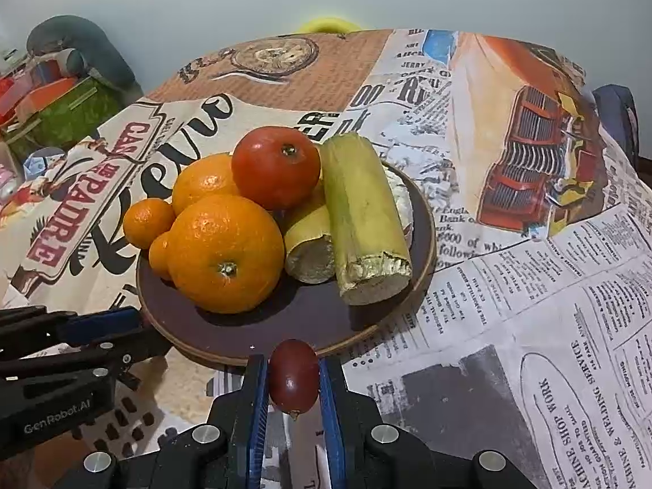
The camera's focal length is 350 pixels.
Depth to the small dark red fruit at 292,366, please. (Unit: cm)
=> 11.8 centimetres
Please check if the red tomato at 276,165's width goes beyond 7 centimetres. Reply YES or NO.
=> NO
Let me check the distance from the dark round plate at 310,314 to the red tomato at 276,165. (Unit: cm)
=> 8.1 centimetres
